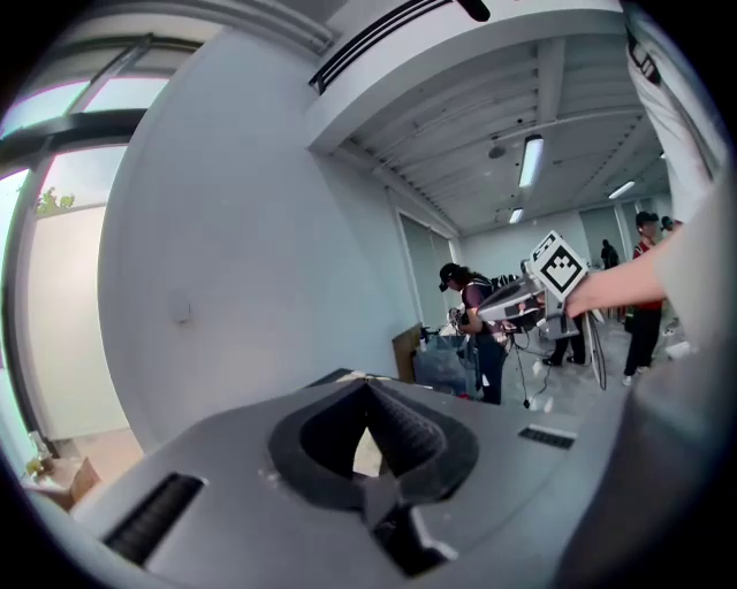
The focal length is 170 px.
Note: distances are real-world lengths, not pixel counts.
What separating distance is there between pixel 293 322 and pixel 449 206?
11.582 ft

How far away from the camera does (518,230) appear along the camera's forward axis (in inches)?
143.08

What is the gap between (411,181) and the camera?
2091 mm

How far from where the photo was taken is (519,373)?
1714 millimetres

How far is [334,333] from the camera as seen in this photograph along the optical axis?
1039 millimetres

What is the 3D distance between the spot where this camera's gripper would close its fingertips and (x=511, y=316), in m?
0.25

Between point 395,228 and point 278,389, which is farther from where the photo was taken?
point 395,228

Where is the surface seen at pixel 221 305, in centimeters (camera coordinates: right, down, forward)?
(-61.2, 4.7, 60.9)

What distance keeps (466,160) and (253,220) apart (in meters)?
2.45

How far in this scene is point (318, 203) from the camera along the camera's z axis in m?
1.08

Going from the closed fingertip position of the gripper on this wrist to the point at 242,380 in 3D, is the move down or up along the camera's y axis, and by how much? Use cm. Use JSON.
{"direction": "down", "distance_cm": 32.1}

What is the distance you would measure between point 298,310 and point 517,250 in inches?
212.30

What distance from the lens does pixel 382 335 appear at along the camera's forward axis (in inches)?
54.94

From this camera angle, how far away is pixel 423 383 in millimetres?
1585

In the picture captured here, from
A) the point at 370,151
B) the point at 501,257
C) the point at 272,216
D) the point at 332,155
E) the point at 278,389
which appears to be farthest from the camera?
the point at 501,257

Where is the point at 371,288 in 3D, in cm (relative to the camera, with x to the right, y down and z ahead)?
(3.7, -5.0, 137.4)

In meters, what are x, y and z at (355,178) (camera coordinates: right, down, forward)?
(-0.105, -1.075, 1.435)

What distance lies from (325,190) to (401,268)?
1060 millimetres

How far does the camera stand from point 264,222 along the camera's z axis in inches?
31.14

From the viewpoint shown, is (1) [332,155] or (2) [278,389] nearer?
(2) [278,389]

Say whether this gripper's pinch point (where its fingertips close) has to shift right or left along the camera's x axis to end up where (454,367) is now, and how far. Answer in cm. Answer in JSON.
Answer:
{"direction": "right", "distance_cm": 75.7}

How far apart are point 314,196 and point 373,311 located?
3.098ft

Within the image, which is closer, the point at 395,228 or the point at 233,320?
the point at 233,320

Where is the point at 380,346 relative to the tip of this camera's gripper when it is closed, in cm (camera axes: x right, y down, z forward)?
(10.3, 36.7, 124.0)

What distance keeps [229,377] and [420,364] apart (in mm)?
1505

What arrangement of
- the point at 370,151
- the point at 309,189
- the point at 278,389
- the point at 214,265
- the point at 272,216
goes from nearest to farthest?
the point at 214,265
the point at 278,389
the point at 272,216
the point at 309,189
the point at 370,151

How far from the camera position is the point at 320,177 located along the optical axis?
1.12 meters
